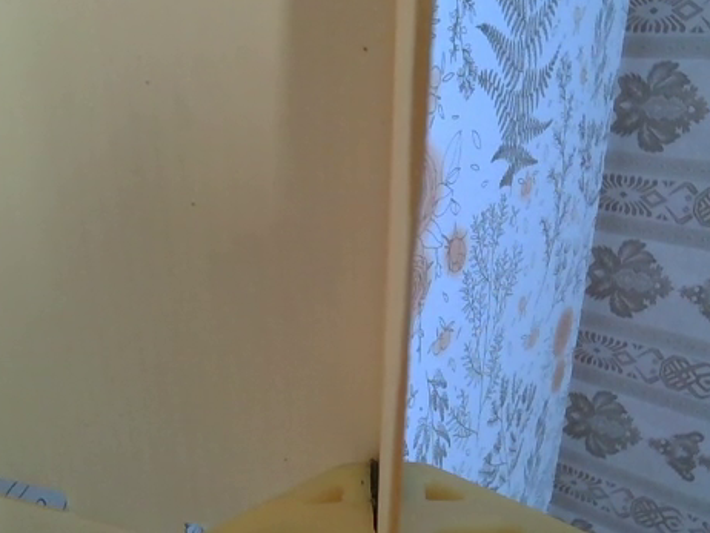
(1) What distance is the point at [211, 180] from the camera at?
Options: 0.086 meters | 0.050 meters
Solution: 0.086 meters
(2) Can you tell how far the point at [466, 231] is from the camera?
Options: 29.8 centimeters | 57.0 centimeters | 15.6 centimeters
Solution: 29.8 centimeters
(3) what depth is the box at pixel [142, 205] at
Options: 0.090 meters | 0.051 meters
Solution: 0.090 meters
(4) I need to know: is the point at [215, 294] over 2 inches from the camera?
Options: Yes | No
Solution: Yes
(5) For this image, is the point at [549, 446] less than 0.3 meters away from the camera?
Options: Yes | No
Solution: No
